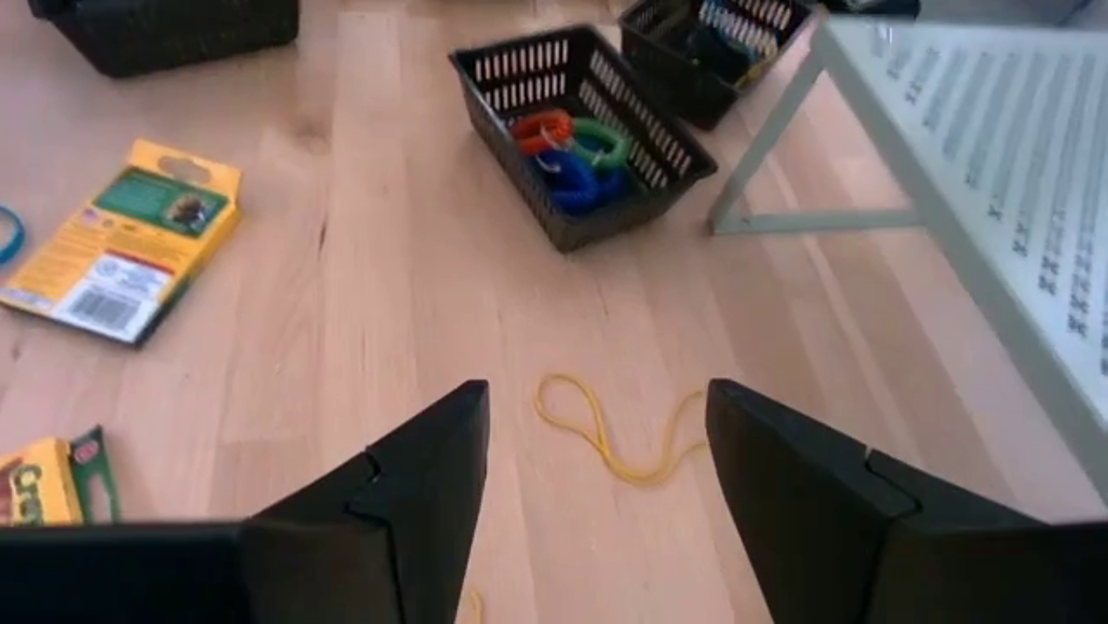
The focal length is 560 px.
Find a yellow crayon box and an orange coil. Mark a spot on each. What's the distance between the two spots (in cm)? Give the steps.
Yellow crayon box: at (113, 269), depth ≈ 29.1 cm
Orange coil: at (544, 129), depth ≈ 37.0 cm
Gap across the image ≈ 24.4 cm
Depth gap = 37.0 − 29.1 = 7.9 cm
Straight-line distance = √(gap across the image² + depth gap²) = √(24.4² + 7.9²) = 25.6 cm
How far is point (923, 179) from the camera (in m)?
0.22
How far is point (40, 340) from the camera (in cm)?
27.7
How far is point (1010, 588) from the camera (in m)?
0.04
